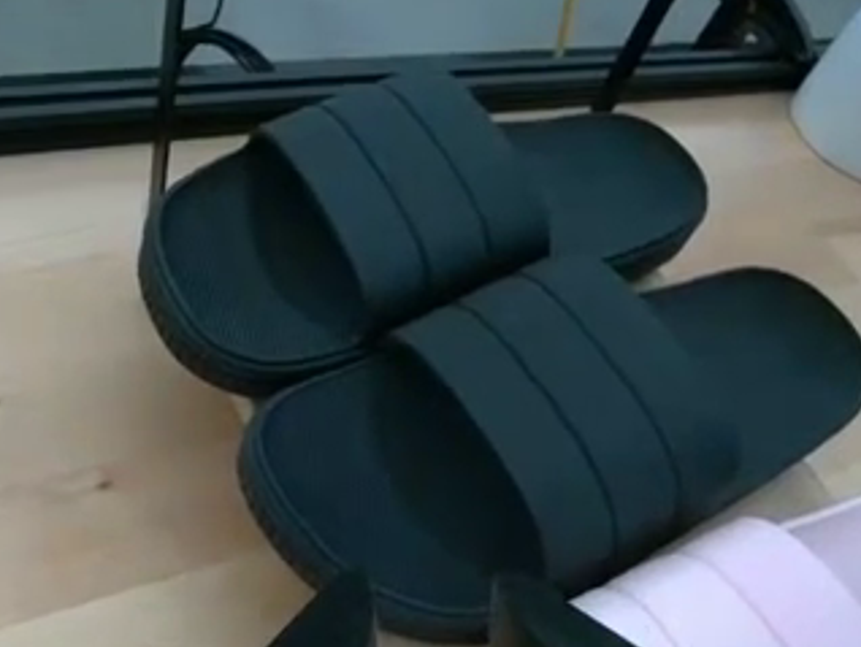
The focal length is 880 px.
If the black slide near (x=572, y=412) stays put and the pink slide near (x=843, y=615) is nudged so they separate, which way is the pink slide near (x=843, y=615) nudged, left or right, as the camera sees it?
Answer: right
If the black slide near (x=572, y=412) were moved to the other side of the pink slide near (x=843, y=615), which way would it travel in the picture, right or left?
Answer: right
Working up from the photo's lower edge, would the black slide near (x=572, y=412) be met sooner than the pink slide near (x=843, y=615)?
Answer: no
